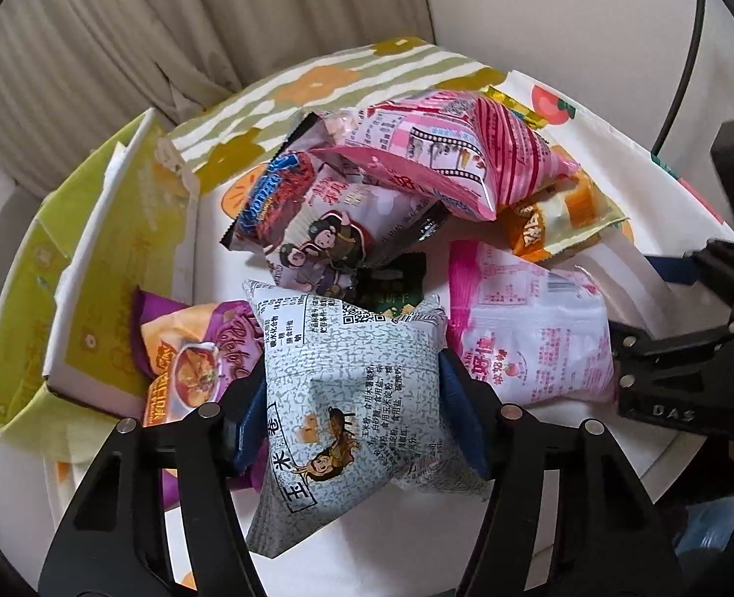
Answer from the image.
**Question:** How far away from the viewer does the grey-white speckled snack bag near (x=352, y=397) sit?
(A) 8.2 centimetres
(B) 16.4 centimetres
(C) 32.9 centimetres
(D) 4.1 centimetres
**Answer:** (A) 8.2 centimetres

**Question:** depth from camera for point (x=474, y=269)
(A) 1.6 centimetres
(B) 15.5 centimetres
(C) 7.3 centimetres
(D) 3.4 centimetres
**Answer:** (B) 15.5 centimetres

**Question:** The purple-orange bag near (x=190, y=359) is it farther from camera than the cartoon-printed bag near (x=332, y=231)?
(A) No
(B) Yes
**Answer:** (A) No

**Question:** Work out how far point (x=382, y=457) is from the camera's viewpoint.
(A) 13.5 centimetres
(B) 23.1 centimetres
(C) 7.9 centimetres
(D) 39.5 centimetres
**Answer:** (C) 7.9 centimetres

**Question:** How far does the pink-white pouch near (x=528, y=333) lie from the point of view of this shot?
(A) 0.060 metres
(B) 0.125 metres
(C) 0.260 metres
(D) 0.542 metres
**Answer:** (B) 0.125 metres

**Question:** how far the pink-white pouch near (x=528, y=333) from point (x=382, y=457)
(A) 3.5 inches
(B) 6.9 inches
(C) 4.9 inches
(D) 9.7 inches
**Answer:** (A) 3.5 inches

